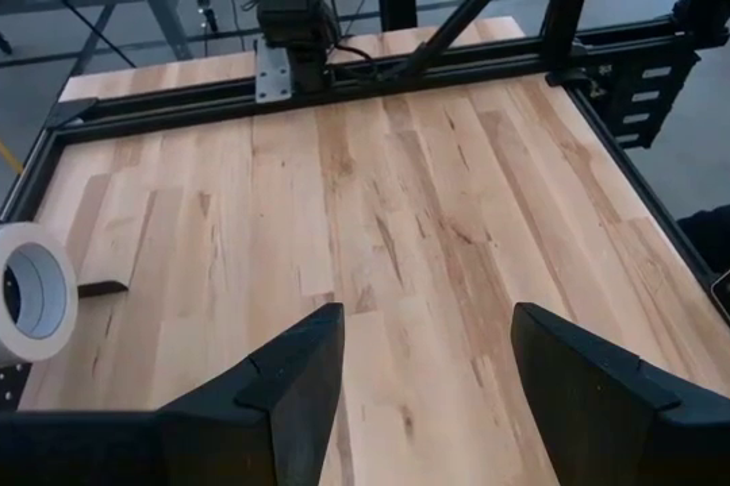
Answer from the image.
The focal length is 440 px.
how to center the jaws on the white tape roll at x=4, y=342? left or right, up or down, how much
Tell me briefly.
Answer:
29.8 centimetres left and 11.8 centimetres down, roughly.
Project the fingertip-to-white tape roll vector onto the approach axis: how long is it? Tell me briefly.
Answer:
17.7 centimetres forward.
